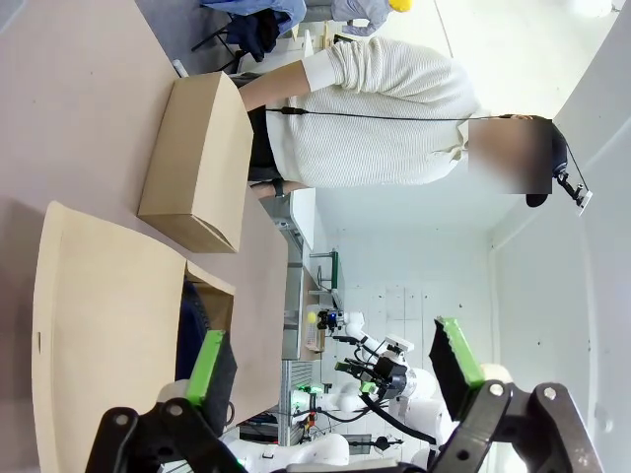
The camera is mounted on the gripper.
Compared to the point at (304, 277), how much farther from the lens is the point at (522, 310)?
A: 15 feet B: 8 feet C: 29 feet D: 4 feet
D
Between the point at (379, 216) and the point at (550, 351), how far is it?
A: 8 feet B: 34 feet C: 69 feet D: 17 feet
A
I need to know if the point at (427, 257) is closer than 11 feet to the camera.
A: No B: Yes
A
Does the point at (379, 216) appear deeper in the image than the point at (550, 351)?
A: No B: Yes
B
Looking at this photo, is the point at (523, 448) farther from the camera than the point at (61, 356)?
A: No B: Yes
A
